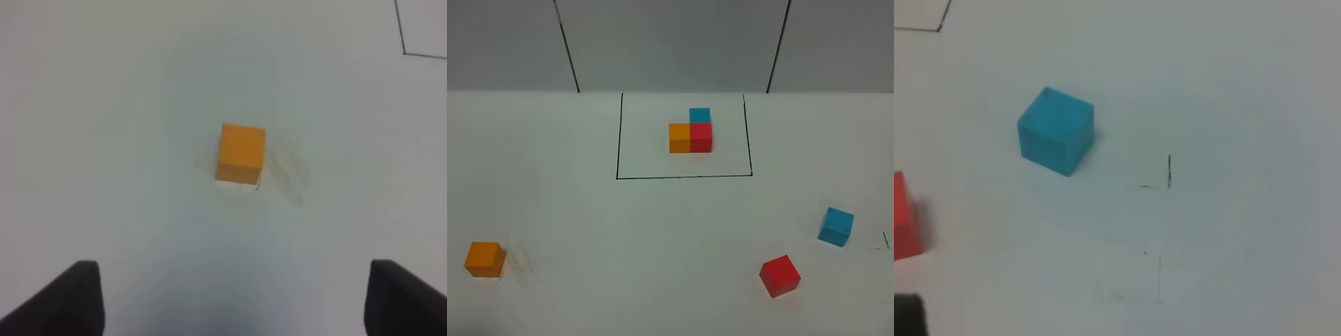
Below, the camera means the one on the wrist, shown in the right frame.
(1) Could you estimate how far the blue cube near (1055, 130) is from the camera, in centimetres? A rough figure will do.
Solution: about 42 cm
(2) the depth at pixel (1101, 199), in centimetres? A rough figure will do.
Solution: about 43 cm
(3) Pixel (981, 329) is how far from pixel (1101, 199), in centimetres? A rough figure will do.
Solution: about 12 cm
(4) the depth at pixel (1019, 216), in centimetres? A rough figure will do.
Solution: about 42 cm
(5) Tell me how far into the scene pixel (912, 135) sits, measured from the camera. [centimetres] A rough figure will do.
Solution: about 46 cm
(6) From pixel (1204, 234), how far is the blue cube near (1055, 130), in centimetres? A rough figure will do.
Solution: about 13 cm
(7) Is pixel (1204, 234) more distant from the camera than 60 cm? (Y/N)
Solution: N
